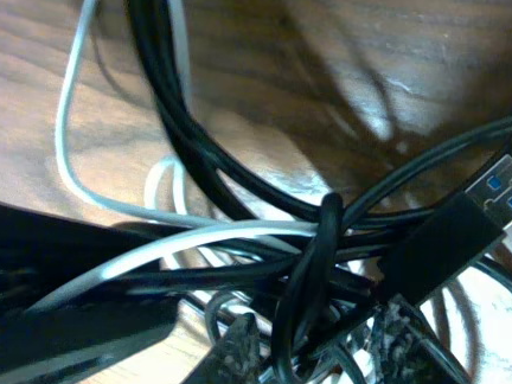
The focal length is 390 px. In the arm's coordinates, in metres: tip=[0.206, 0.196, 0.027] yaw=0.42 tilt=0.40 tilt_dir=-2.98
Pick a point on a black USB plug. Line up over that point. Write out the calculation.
Black USB plug: at (461, 232)
Going straight down, the gripper lands at: (306, 350)
Error right in the image ≈ 0.031 m
Error up in the image ≈ 0.029 m
Image right, in the arm's axes = (cos(yaw), sin(yaw)) = (cos(0.42), sin(0.42)) = (0.913, 0.408)
Image up, in the arm's axes = (-sin(yaw), cos(yaw)) = (-0.408, 0.913)
Move = error right × image right + error up × image up = 0.031 × (0.913, 0.408) + 0.029 × (-0.408, 0.913) = (0.016, 0.039) m
New position = tip + move = (0.206, 0.196) + (0.016, 0.039) = (0.222, 0.235) m
Length of the move = √(0.016² + 0.039²) = 0.042 m
Lined up before the move (within 0.02 m)? 0.042 ≥ 0.02, so no
